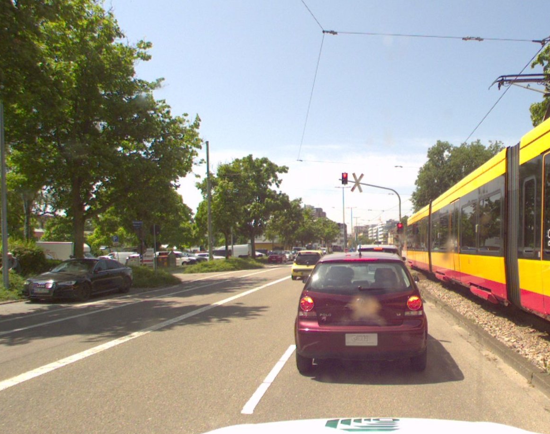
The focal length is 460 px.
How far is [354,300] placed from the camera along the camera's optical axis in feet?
16.8

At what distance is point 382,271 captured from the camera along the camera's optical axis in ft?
19.6

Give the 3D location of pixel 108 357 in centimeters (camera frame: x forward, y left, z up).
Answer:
(688, 227, -198)

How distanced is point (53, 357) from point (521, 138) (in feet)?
26.3

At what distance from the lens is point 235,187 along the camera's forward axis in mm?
44990

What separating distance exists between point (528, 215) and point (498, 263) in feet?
6.96

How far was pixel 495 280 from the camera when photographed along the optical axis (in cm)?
857

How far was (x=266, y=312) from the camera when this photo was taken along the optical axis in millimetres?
11135

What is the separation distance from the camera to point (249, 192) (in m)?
44.1

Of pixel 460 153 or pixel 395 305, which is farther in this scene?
pixel 460 153

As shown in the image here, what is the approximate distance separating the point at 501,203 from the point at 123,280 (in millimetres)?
15670

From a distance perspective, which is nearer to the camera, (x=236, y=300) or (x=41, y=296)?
(x=236, y=300)

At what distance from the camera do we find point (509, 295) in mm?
7925

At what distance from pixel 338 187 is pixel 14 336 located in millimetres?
57894

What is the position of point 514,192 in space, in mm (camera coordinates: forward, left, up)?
(7696, -4358, 461)

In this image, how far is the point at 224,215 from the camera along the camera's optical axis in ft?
140

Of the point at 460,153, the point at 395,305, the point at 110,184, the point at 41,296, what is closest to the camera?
the point at 395,305

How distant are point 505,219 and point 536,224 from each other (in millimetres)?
1579

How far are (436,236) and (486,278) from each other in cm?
735

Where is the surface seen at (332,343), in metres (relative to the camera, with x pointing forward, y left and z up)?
(5.10, -0.68, -1.43)

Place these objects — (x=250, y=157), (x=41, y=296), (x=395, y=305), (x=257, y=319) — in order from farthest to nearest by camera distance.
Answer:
1. (x=250, y=157)
2. (x=41, y=296)
3. (x=257, y=319)
4. (x=395, y=305)

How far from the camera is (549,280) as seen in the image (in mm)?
5900

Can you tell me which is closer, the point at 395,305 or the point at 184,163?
the point at 395,305
